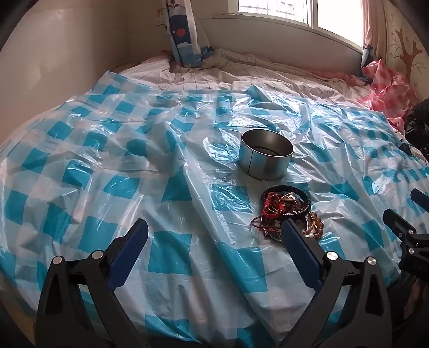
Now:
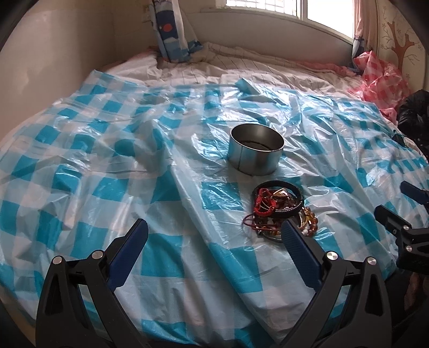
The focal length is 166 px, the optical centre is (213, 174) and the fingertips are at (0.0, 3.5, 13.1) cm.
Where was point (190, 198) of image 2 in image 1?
[200, 198]
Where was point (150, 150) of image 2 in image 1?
[162, 151]
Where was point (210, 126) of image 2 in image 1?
[222, 131]
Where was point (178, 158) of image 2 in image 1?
[190, 160]
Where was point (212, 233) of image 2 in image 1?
[221, 233]
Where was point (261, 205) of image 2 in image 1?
[269, 208]
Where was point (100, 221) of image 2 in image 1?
[109, 216]
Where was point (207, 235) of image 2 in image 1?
[216, 234]
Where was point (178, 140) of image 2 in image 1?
[190, 143]
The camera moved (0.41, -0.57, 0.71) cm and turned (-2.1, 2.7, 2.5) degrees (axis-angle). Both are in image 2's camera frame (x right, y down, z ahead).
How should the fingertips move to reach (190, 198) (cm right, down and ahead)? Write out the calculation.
Match in image 1: (200, 198)
Lens distortion: small
Without the rotation = (200, 198) rotated by (2.1, -2.7, -2.5) degrees = (193, 193)
Disparity in y = 193 - 198 = -5 px, too small to triangulate
Estimated depth: about 20.5 cm
Right of the camera = (x - centre x) * depth / focal length = (190 - 213) * 20.5 / 166 = -2.8 cm
Down from the camera = (y - centre y) * depth / focal length = (198 - 174) * 20.5 / 166 = 3.0 cm
From the fingertips = (right, down, depth) - fingertips = (-2.8, 3.0, 20.5) - (0.0, 3.5, 13.1) = (-2.8, -0.5, 7.4) cm
Between the fingers? no
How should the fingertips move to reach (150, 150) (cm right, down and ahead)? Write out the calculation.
Match in image 1: (162, 151)
Lens distortion: small
Without the rotation = (162, 151) rotated by (2.1, -2.7, -2.5) degrees = (152, 147)
Disparity in y = 147 - 150 = -3 px, too small to triangulate
Estimated depth: about 30.0 cm
Right of the camera: about -12.1 cm
Down from the camera: about -4.6 cm
From the fingertips = (right, down, depth) - fingertips = (-12.1, -4.6, 30.0) - (0.0, 3.5, 13.1) = (-12.1, -8.1, 16.9) cm
Between the fingers? no
